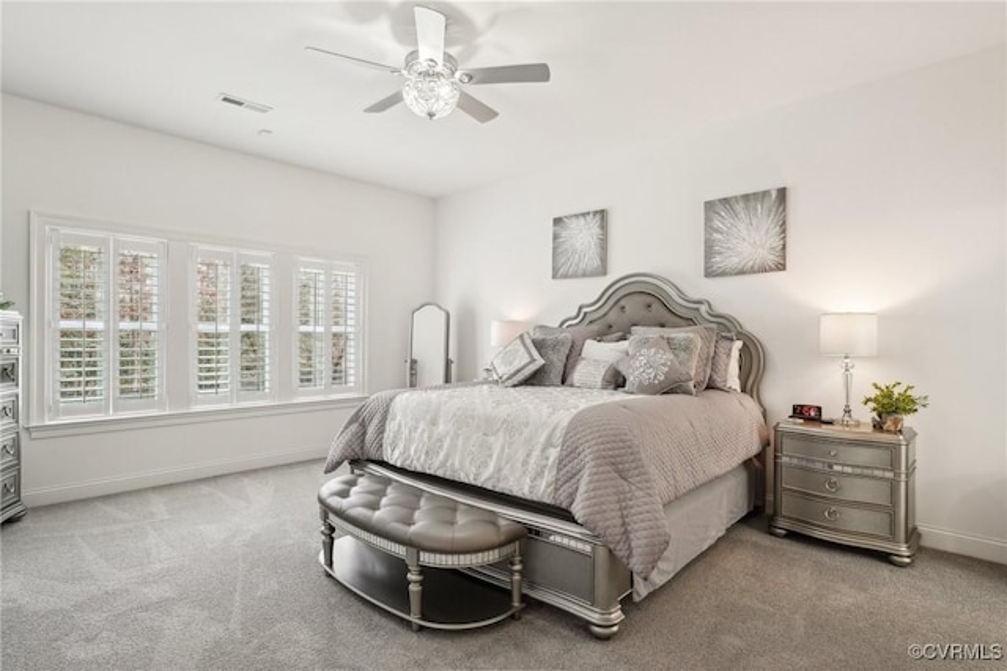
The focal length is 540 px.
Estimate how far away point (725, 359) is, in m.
3.703
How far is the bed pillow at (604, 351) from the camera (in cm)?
398.4
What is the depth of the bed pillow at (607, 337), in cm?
432.0
